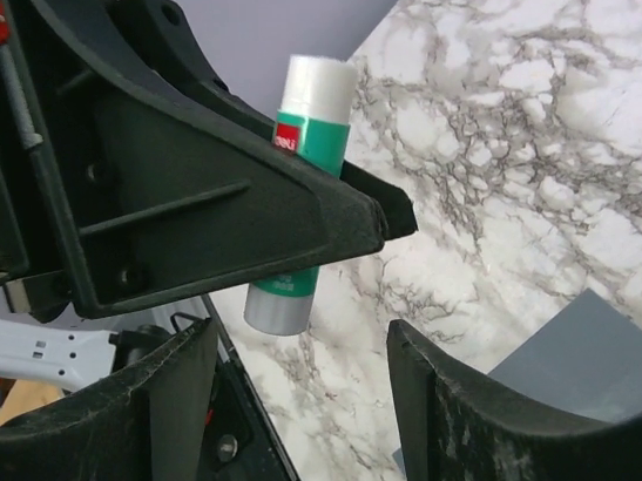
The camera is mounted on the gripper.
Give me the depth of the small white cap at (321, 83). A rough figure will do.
about 11 cm
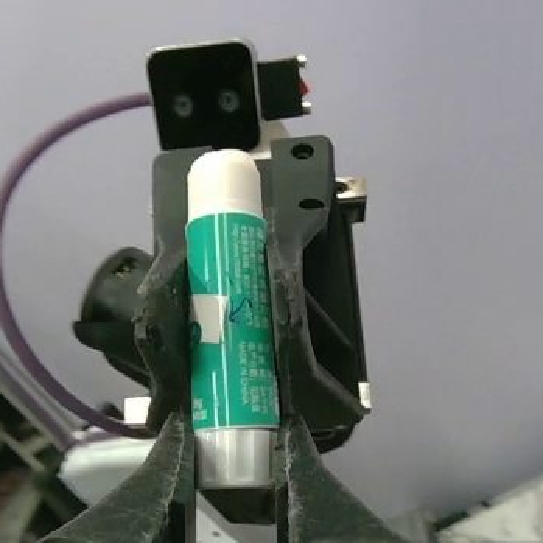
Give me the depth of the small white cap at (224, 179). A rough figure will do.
about 14 cm
